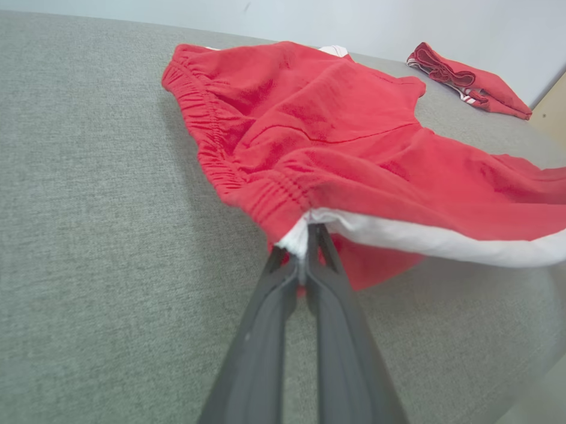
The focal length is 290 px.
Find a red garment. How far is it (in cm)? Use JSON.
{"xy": [480, 86], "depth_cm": 44.4}
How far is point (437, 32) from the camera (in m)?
0.74
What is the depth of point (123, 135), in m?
0.18
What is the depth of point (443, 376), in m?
0.16
